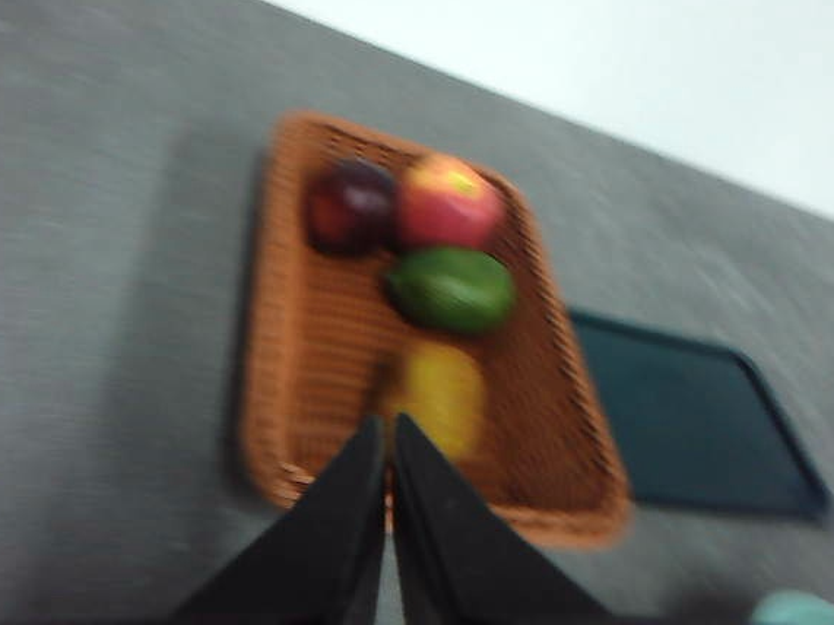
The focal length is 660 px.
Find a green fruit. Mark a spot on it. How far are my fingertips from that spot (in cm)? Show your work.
Where the fingertips would meet: pixel (394, 434), depth ≈ 12.3 cm
Green fruit: pixel (457, 289), depth ≈ 39.8 cm
Ahead = object depth - fingertip depth = 39.8 - 12.3 = 27.5 cm
Right of the fingertips ≈ 4.0 cm
Down from the fingertips ≈ -2.1 cm
Total distance = sqrt(ahead^2 + right^2 + down^2) = sqrt(27.5^2 + 4.0^2 + (-2.1)^2) = 27.9 cm
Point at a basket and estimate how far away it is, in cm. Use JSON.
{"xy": [324, 326], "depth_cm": 39.3}
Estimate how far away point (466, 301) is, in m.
0.400
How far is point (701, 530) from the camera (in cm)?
42.6
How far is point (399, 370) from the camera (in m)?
0.340
